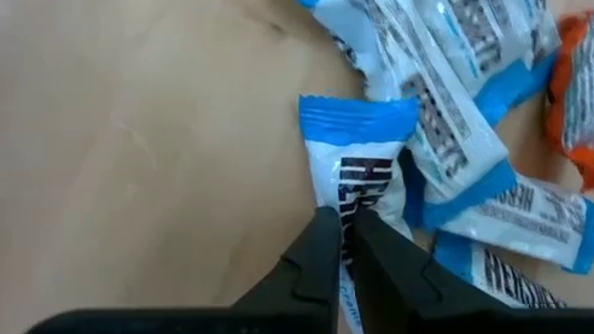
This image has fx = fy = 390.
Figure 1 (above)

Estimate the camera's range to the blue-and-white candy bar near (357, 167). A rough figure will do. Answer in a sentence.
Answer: The distance from the camera to the blue-and-white candy bar near (357, 167) is 105 millimetres.
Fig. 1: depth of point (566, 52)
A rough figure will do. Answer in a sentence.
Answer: Point (566, 52) sits 140 millimetres from the camera.
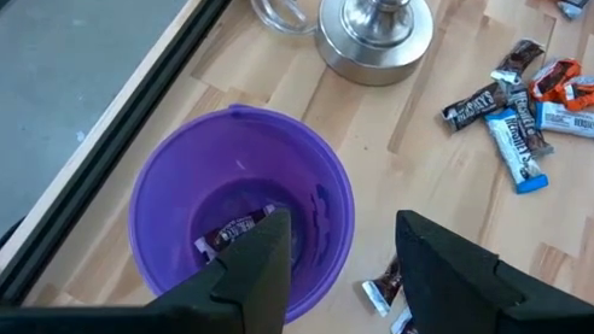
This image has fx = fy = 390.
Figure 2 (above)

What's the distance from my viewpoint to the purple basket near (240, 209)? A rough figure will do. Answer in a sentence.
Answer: The purple basket near (240, 209) sits 375 millimetres from the camera.
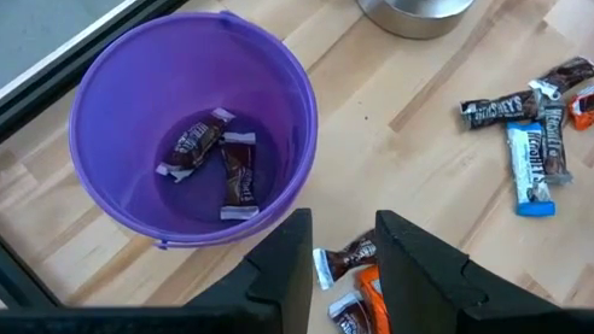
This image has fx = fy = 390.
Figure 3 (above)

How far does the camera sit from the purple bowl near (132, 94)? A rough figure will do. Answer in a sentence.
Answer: Looking through the camera, the purple bowl near (132, 94) is about 278 millimetres away.
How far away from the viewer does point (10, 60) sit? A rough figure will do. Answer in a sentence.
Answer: Looking through the camera, point (10, 60) is about 1253 millimetres away.
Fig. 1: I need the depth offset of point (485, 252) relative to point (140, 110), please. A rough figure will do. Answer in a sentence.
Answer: The distance from the camera to point (485, 252) exceeds that to point (140, 110) by 37 millimetres.
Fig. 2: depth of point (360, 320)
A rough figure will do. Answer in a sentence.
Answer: The image puts point (360, 320) at a depth of 353 millimetres.
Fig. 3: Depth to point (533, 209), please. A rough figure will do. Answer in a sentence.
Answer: Point (533, 209) is at a depth of 346 millimetres.
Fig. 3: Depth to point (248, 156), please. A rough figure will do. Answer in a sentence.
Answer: The image puts point (248, 156) at a depth of 341 millimetres.
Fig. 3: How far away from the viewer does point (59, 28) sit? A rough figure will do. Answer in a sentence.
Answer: Seen from the camera, point (59, 28) lies at a depth of 1293 millimetres.
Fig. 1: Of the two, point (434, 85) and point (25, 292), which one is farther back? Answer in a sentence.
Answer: Of point (434, 85) and point (25, 292), the more distant from the viewpoint is point (434, 85).
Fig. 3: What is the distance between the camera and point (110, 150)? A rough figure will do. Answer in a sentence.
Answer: Point (110, 150) sits 269 millimetres from the camera.
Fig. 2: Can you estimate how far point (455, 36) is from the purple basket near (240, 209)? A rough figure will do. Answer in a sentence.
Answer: As the crow flies, the purple basket near (240, 209) to point (455, 36) is 322 millimetres.
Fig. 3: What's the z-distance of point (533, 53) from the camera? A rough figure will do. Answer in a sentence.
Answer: Point (533, 53) has a depth from the camera of 401 millimetres.
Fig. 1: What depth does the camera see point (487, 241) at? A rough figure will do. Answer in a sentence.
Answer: The image puts point (487, 241) at a depth of 126 millimetres.
